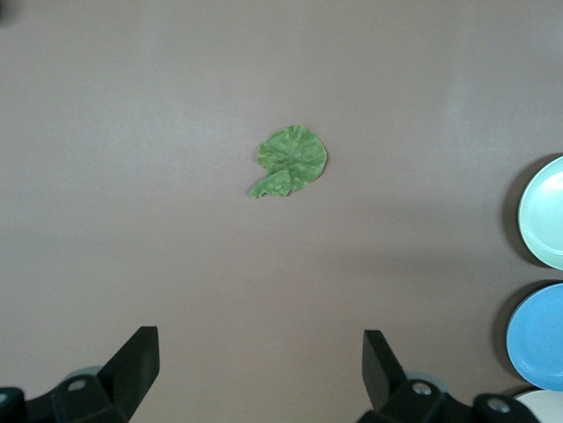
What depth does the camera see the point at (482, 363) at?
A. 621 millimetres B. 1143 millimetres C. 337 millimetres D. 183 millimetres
A
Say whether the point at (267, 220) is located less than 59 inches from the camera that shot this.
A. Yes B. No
A
